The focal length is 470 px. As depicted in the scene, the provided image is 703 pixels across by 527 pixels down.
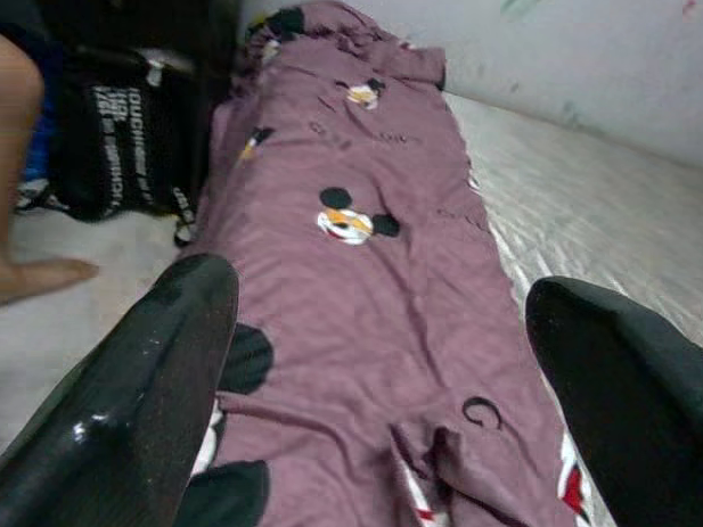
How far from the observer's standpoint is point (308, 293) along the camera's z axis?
0.576 meters

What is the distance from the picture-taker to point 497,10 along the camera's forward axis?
122.2cm

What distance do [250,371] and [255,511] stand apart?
0.452 ft

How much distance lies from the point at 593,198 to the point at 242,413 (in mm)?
979

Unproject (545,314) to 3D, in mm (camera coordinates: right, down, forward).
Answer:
(40, 10, 94)

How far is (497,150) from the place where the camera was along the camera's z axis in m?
1.129

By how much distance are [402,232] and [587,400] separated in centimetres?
64.3

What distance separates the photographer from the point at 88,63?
3.049 feet

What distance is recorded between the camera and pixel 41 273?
0.932 metres

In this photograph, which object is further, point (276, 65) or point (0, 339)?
point (276, 65)

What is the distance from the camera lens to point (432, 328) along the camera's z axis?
581 millimetres

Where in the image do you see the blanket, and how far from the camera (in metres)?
(365, 283), 0.615 metres

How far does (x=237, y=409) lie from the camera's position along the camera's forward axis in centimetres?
44.5

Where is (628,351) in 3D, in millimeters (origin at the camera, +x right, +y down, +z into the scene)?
(41, 13, 68)

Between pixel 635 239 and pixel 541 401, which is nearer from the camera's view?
pixel 541 401

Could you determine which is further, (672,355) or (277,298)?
(277,298)

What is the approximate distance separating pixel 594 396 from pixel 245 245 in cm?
57.9

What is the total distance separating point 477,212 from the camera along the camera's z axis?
82.7cm
